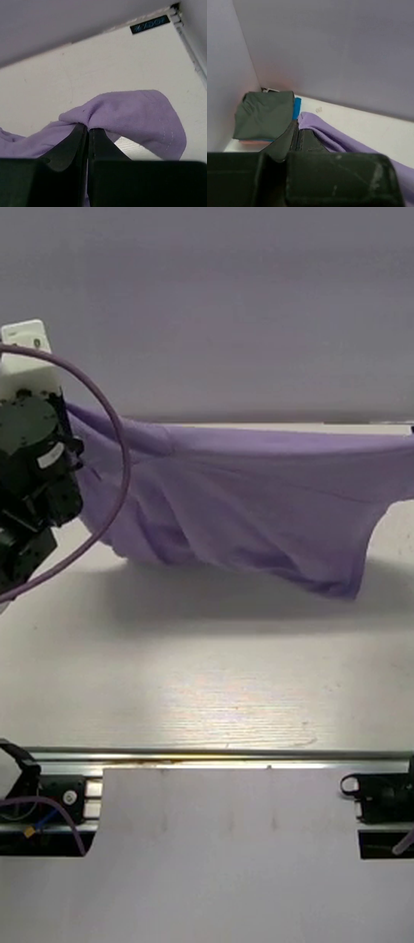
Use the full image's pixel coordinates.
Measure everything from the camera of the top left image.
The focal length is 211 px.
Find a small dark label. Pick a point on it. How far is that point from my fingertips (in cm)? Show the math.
Where the fingertips would meet: at (90, 122), depth ≈ 14.9 cm
Small dark label: at (148, 23), depth ≈ 59.7 cm
Forward = object depth - fingertip depth = 59.7 - 14.9 = 44.8 cm
Right of the fingertips ≈ 14.7 cm
Down from the fingertips ≈ -23.0 cm
Straight-line distance = √(forward² + right² + down²) = √(44.8² + 14.7² + (-23.0)²) = 52.5 cm
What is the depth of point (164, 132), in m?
0.160
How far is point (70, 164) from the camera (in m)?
0.069
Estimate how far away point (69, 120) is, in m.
0.155
